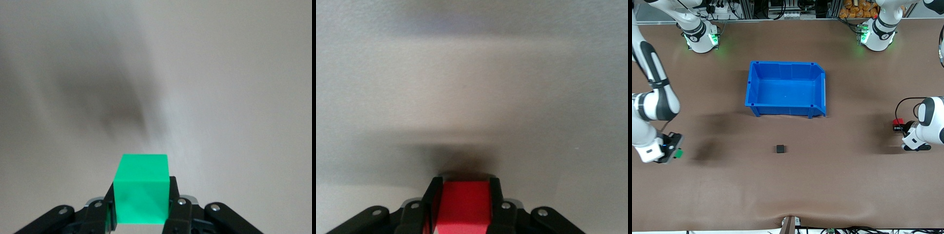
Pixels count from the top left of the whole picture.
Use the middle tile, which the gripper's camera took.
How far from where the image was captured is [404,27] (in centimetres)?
10.2

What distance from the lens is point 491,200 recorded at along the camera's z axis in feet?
0.423

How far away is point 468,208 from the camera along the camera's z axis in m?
0.131

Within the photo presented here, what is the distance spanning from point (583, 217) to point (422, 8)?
0.189 meters

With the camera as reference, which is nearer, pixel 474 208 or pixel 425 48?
pixel 425 48

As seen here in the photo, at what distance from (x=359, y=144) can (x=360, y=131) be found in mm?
11

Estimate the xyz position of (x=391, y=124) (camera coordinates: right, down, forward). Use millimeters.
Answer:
(-50, 5, 131)

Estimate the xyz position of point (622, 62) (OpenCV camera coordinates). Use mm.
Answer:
(77, -28, 104)

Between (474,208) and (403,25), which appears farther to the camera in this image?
(474,208)

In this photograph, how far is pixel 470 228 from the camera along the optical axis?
124 mm

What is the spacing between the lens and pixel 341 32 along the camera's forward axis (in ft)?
0.343

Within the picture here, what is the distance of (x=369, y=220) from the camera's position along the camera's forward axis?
103 millimetres

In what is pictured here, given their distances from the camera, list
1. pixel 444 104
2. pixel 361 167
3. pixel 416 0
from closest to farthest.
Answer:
pixel 416 0 < pixel 444 104 < pixel 361 167

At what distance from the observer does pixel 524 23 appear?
0.098 meters

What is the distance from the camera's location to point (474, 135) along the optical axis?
13.2cm

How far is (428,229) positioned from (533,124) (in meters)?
0.087

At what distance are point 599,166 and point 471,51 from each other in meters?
0.115
